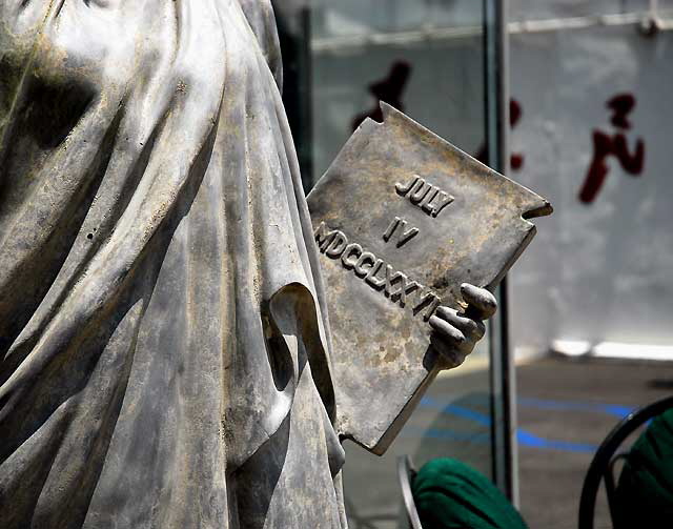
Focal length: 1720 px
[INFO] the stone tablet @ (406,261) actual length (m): 0.4
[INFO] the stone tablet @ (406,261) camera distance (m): 2.0
